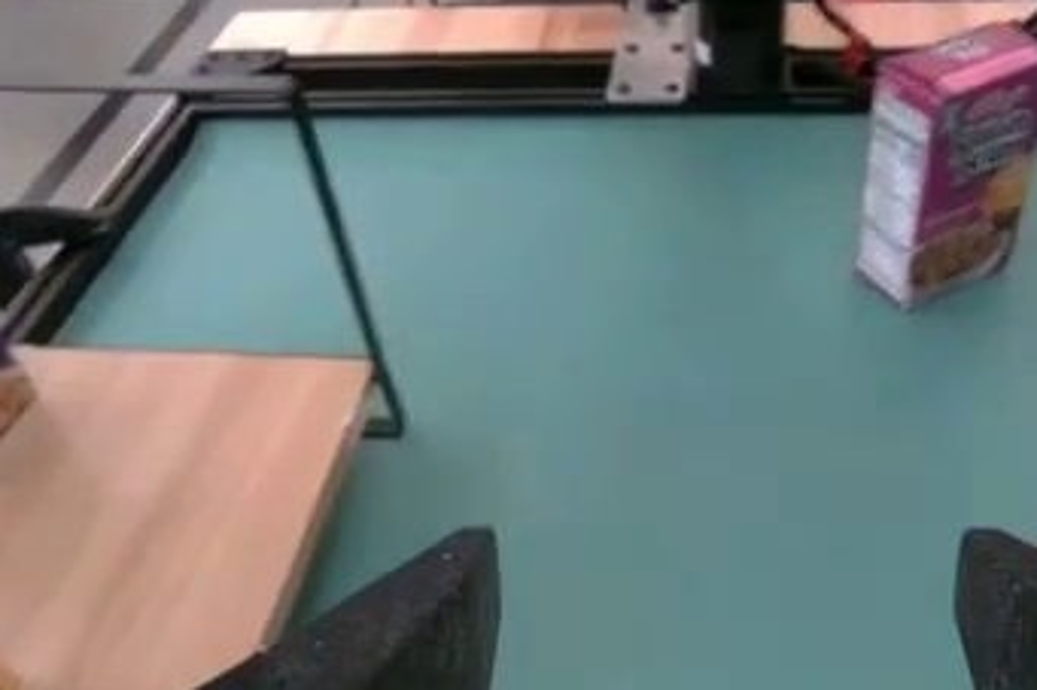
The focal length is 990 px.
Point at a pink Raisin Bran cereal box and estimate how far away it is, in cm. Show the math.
Pixel: (959, 104)
Opposite edges: (922, 300), (976, 32)
Apparent span = √((976 − 922)² + (300 − 32)²) = 273 px
Actual span ≈ 12.8 cm
Depth = focal length × actual span / apparent span = 990 × 12.8 / 273 = 46.4 cm
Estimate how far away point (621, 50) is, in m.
0.667
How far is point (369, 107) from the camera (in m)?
0.656
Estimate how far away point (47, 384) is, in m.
0.435
